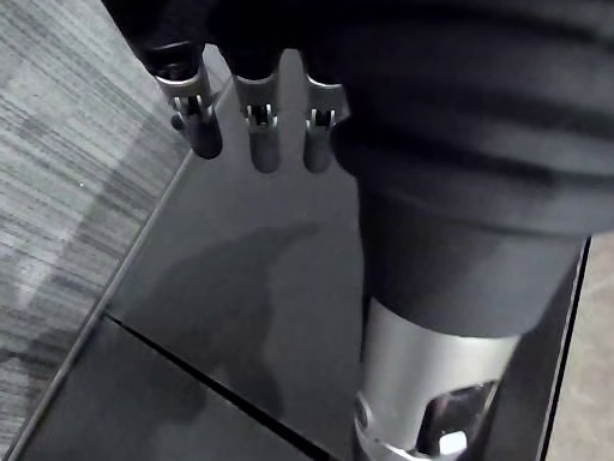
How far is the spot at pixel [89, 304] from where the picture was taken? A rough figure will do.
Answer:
62 centimeters
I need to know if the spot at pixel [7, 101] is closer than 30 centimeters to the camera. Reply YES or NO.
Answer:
NO
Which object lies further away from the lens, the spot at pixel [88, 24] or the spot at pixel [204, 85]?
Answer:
The spot at pixel [88, 24]
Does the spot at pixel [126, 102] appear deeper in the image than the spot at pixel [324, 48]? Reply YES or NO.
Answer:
YES
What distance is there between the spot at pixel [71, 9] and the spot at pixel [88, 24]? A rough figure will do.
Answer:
3 centimeters
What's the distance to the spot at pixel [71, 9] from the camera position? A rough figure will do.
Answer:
55 centimeters
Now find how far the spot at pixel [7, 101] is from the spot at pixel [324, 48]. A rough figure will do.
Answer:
63 centimeters
